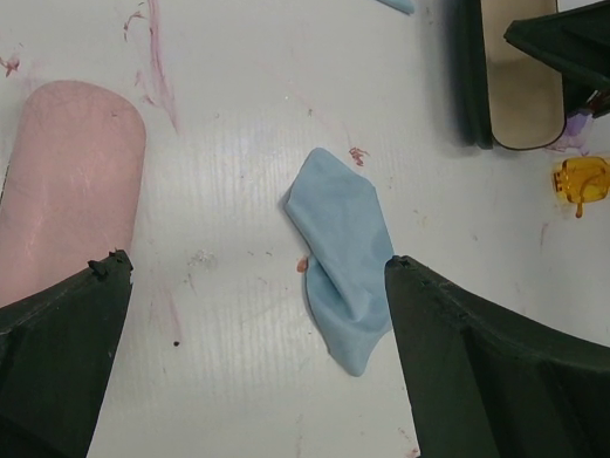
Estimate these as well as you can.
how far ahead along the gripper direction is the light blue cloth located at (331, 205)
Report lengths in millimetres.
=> around 128 millimetres
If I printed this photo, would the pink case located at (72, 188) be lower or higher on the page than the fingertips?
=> higher
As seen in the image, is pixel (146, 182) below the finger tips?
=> no
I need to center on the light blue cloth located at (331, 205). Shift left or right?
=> right
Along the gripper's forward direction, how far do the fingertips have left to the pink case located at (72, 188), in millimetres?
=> around 64 millimetres
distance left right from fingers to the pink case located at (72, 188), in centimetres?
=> left by 9.1 centimetres
